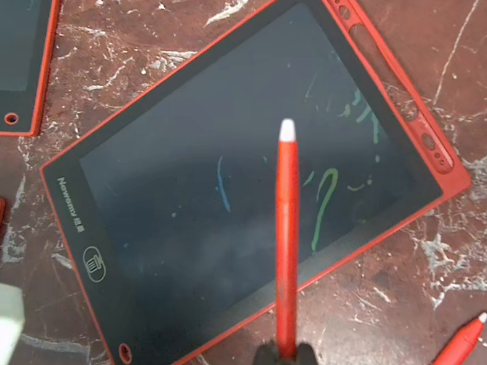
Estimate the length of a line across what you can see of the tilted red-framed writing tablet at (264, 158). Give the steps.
True span ≈ 21.3 cm
Edge pixels: (77, 275), (382, 85)
Span in pixels = √((382 − 77)² + (275 − 85)²) = 359 px
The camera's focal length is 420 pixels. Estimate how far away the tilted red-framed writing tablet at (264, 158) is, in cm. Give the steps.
Depth = focal length × true span ÷ span in pixels = 420 × 21.3 ÷ 359 = 24.9 cm
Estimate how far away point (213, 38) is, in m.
0.263
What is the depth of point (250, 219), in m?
0.238
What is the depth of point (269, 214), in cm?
23.6
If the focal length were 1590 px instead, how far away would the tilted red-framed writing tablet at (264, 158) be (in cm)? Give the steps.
Depth = focal length × true span ÷ span in pixels = 1590 × 21.3 ÷ 359 = 94.3 cm
